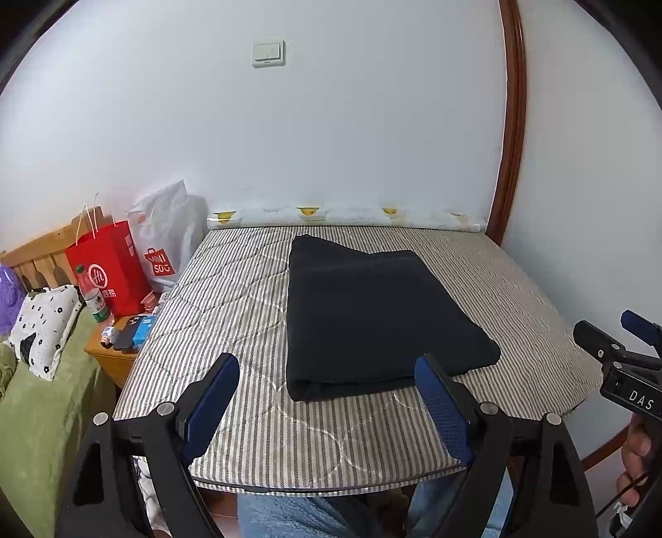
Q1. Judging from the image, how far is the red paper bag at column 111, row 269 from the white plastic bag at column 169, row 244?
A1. 7.9 inches

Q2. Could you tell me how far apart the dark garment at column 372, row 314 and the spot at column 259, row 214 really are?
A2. It comes to 19.1 inches.

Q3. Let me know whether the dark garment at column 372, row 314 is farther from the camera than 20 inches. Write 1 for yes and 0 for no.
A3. 0

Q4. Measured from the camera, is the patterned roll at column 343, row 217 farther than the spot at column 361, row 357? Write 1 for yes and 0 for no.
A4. 1

